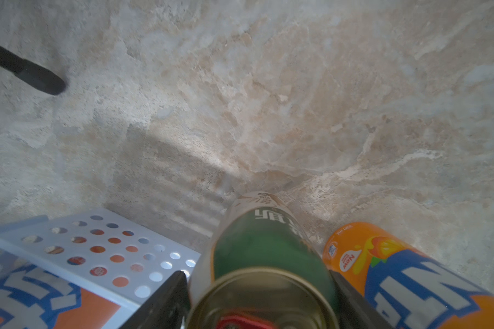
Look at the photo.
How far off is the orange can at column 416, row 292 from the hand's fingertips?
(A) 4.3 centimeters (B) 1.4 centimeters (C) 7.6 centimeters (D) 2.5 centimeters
(C) 7.6 centimeters
